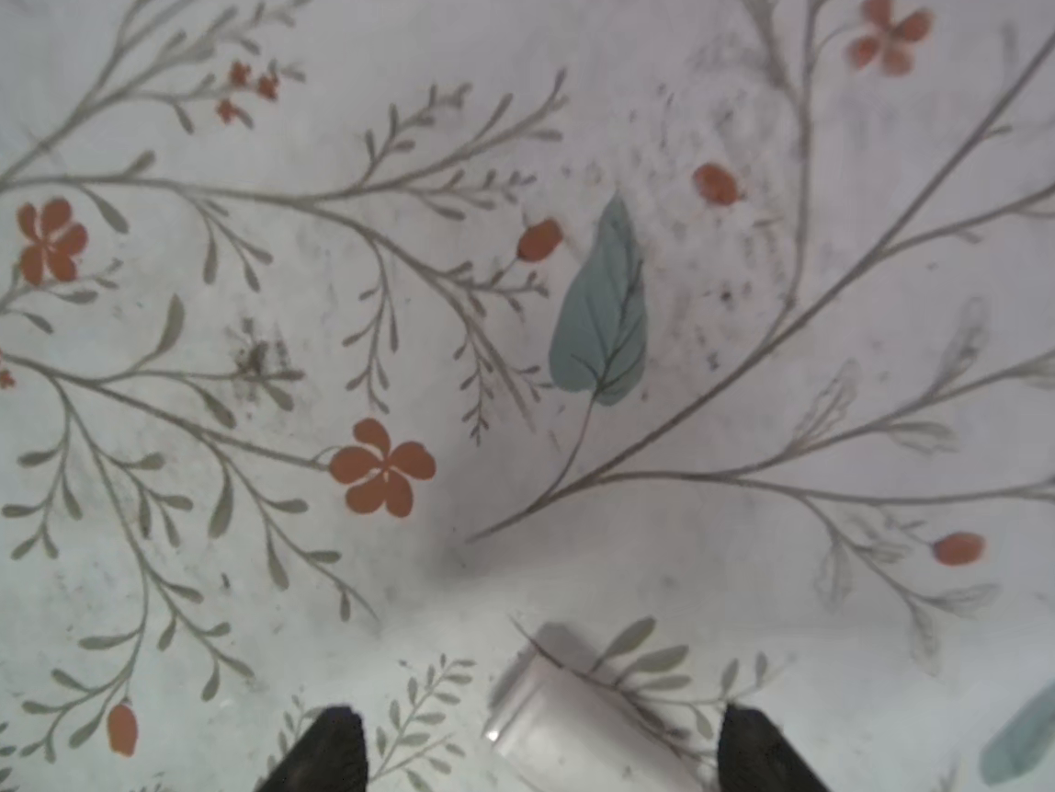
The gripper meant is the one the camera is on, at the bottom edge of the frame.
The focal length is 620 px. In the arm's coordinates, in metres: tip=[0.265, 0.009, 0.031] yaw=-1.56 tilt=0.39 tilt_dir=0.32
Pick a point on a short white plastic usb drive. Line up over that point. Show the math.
Short white plastic usb drive: pixel (586, 754)
Going straight down, the gripper lands at: (559, 670)
Offset right in the image: about 0.005 m
Offset up in the image: about -0.016 m
Image right, in the arm's axes = (cos(yaw), sin(yaw)) = (cos(-1.56), sin(-1.56)) = (0.011, -1.000)
Image up, in the arm's axes = (-sin(yaw), cos(yaw)) = (1.000, 0.011)
Move = offset right * image right + offset up * image up = 0.005 * (0.011, -1.000) + (-0.016) * (1.000, 0.011) = (-0.016, -0.005) m
New position = tip + move = (0.265, 0.009) + (-0.016, -0.005) = (0.249, 0.004) m
Length of the move = sqrt((-0.016)^2 + (-0.005)^2) = 0.017 m
Lined up already (within 0.02 m)? 0.017 < 0.02, so yes
